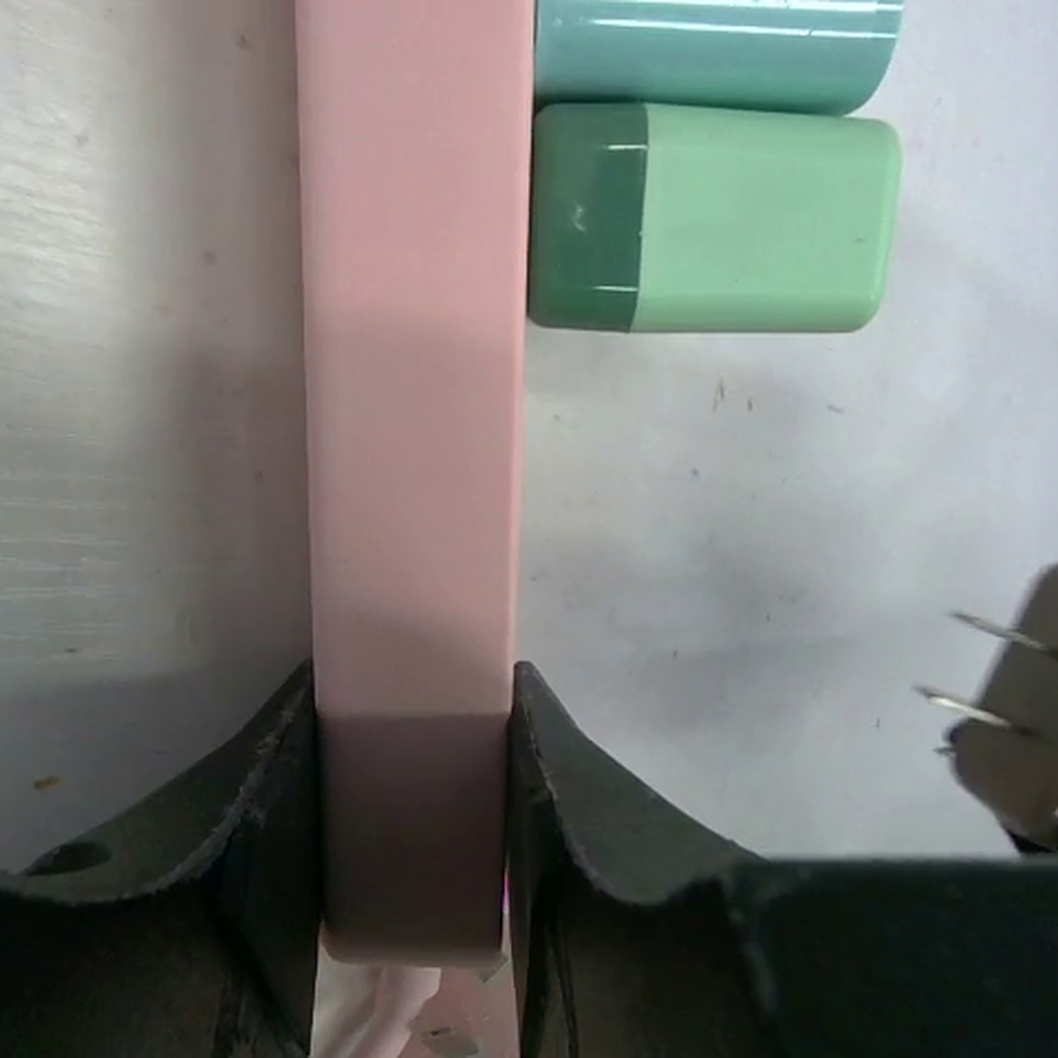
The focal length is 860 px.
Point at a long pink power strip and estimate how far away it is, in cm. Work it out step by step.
Position in the image: (415, 89)
Opposite edges: (311, 481), (519, 481)
Size in the image = 519 - 311 = 208 px
Physical size ≈ 2.7 cm
Distance from the camera = focal length · physical size / size in the image = 860 · 2.7 / 208 = 11.2 cm
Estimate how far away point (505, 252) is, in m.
0.11
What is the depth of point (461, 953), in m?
0.12
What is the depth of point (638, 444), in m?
0.20
